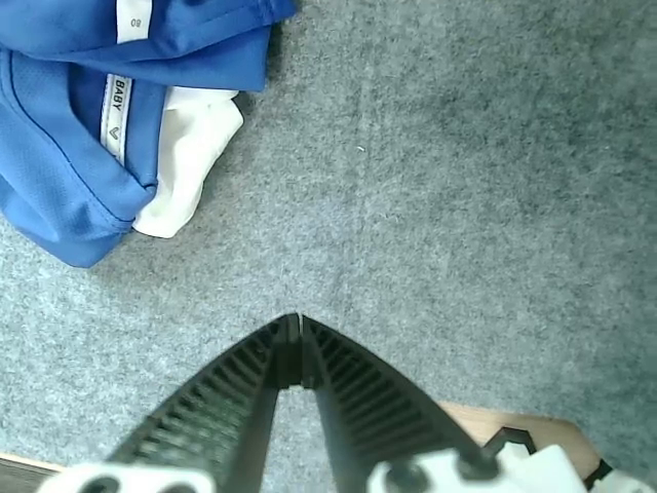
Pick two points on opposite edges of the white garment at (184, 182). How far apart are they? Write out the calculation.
Actual size ≈ 7.6 cm
Opposite edges: (170, 238), (210, 90)
Apparent size = √((210 - 170)² + (238 - 90)²) = 153 px
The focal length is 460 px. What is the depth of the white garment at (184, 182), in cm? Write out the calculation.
Distance = focal length · actual size / apparent size = 460 · 7.6 / 153 = 22.8 cm
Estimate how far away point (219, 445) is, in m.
0.083
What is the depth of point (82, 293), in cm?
27.3
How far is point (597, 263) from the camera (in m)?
0.223
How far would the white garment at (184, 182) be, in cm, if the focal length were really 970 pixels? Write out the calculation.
Distance = focal length · actual size / apparent size = 970 · 7.6 / 153 = 48.2 cm
